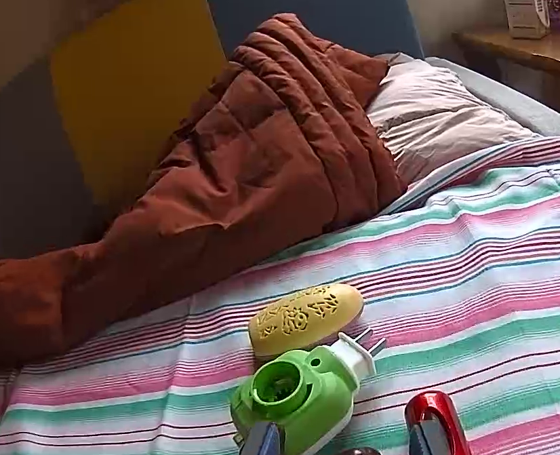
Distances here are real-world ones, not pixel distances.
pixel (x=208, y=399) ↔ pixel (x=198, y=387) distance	1.5cm
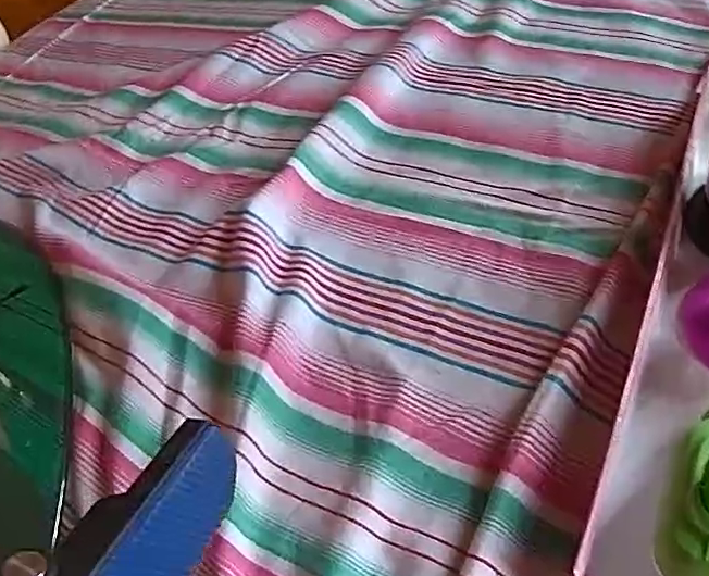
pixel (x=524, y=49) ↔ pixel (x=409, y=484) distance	30.9cm
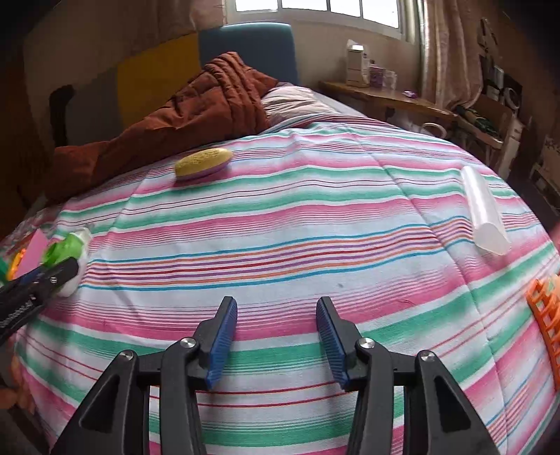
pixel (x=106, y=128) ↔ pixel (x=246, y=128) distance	79.0cm
